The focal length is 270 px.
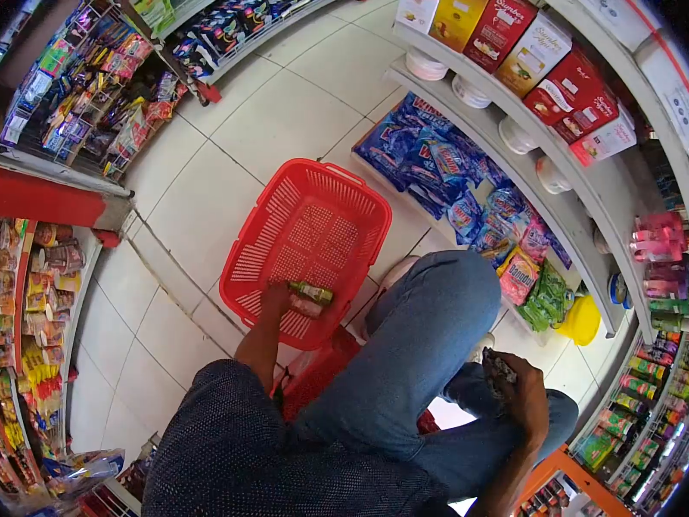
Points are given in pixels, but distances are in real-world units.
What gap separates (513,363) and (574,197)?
0.380 m

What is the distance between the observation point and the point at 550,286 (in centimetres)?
61.5

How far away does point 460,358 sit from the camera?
0.978 ft

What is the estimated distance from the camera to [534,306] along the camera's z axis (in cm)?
62.6

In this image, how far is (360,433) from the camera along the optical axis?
0.308 m

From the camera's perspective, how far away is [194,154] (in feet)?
2.645

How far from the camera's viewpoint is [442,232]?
2.317ft

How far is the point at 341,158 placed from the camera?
793mm

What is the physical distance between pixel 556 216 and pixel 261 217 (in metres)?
0.671

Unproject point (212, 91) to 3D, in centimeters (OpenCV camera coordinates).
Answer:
(-47.1, -61.5, 73.4)

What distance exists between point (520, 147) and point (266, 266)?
73.3cm

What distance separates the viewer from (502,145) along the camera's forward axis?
0.419 m

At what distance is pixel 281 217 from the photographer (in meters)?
0.717

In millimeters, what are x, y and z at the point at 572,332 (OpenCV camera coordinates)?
(807, 246, 645)

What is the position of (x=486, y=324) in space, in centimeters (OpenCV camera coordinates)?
(18.0, 8.1, 29.3)
